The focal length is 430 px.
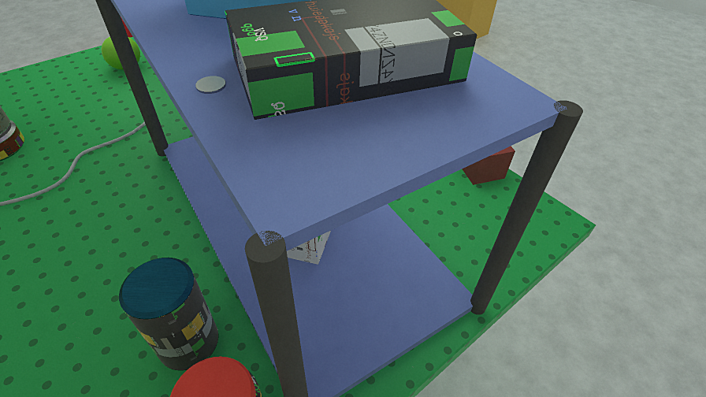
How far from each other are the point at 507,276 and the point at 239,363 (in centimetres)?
36.0

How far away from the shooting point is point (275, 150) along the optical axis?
0.895ft

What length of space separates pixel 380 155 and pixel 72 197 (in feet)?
1.86

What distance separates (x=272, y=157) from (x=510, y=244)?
261mm

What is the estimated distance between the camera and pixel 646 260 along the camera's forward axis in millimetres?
1464

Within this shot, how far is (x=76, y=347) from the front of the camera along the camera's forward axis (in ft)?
1.56

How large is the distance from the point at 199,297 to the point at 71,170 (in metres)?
0.41

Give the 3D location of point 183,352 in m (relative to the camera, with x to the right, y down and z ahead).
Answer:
(-0.171, 0.156, 0.430)

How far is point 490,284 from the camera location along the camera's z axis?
0.47 m

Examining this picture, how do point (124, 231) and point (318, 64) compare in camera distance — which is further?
point (124, 231)

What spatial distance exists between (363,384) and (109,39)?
0.81 metres

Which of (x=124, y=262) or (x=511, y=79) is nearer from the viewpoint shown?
(x=511, y=79)

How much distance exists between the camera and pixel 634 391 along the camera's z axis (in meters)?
1.16

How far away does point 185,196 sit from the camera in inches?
25.15

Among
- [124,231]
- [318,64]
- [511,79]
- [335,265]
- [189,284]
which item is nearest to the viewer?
[318,64]

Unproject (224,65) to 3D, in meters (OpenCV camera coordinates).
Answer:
(-0.103, -0.107, 0.344)

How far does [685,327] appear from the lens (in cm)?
129.3

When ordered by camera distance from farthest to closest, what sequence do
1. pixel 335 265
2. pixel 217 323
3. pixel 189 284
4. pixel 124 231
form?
1. pixel 124 231
2. pixel 335 265
3. pixel 217 323
4. pixel 189 284

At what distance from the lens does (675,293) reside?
1375 mm

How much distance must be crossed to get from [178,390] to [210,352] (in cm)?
13.5

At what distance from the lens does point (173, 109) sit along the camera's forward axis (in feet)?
2.59

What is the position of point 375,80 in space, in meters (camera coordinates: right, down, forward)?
(0.016, -0.084, 0.305)
